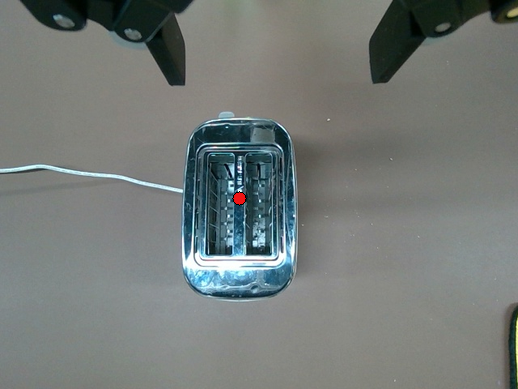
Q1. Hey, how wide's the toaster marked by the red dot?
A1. About 6.0 inches

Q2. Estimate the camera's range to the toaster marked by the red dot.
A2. About 16.8 inches

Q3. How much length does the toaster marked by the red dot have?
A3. About 9.6 inches

